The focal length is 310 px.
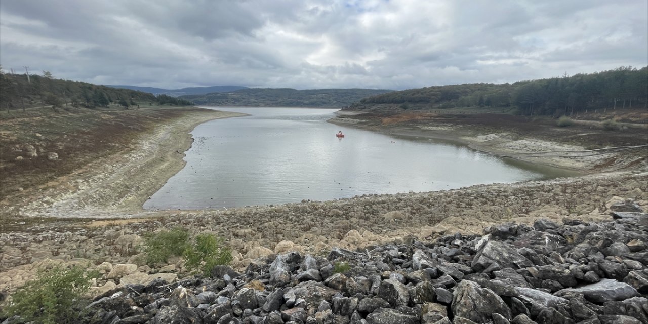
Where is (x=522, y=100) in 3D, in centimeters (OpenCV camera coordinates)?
(4827, -1482, 7569)

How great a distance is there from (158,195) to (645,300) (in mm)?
21764

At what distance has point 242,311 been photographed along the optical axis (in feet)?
13.9

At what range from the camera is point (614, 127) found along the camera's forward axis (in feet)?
132

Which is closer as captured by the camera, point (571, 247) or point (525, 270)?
point (525, 270)

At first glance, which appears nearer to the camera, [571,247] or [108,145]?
[571,247]

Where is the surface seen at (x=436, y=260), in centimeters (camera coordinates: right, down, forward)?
(191, 169, 532)

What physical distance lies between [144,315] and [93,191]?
57.6ft

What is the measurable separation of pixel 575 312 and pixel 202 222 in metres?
11.6

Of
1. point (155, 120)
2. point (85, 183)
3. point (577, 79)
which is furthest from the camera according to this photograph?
point (577, 79)

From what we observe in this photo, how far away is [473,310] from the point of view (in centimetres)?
358

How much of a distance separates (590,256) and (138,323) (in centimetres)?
694

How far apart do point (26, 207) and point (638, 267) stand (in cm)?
2134

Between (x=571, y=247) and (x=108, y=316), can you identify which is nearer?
(x=108, y=316)

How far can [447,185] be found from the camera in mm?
23344

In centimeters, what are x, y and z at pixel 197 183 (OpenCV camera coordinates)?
(-915, 155, 2248)

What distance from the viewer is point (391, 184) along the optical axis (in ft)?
76.3

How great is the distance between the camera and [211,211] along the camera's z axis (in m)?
14.8

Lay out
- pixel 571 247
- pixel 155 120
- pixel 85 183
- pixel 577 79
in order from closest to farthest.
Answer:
pixel 571 247 < pixel 85 183 < pixel 155 120 < pixel 577 79

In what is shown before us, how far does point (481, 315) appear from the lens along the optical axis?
355 cm

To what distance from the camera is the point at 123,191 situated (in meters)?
19.5

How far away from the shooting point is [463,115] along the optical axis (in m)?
73.8

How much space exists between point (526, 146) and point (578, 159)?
30.1 feet
